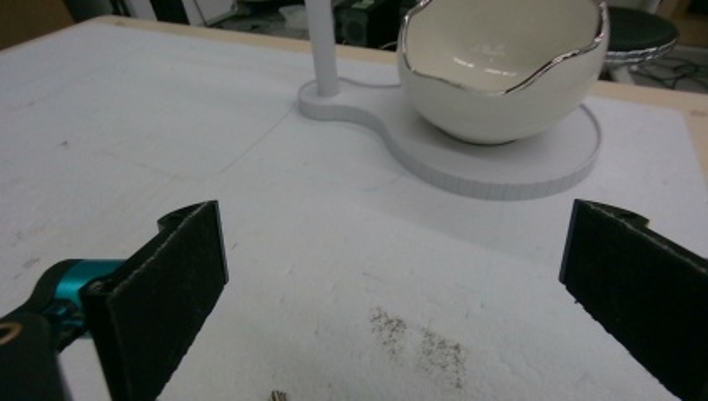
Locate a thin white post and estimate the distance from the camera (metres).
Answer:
(323, 42), 0.304 metres

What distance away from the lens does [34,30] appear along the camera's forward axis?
5.166ft

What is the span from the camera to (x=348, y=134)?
0.311 m

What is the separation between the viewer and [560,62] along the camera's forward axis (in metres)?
0.200

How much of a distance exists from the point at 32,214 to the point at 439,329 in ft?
0.954

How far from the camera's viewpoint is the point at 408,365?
17.0 centimetres

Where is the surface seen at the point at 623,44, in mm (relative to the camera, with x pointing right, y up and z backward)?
(662, 382, -882)

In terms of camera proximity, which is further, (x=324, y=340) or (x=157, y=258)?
(x=324, y=340)

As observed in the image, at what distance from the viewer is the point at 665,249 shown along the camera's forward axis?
0.219 ft

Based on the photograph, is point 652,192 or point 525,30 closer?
point 652,192

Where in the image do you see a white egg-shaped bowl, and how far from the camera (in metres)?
[501, 76], 0.295 metres

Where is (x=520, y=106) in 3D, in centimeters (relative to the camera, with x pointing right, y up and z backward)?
(9.9, 5.6, -21.4)

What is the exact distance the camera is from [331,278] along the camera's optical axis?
20.8 centimetres

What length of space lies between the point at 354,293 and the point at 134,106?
0.318 meters

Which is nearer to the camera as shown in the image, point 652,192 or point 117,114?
point 652,192

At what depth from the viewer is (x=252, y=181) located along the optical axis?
0.273m

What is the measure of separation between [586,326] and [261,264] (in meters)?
0.177

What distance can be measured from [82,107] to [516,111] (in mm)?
412

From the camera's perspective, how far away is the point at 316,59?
12.49 inches
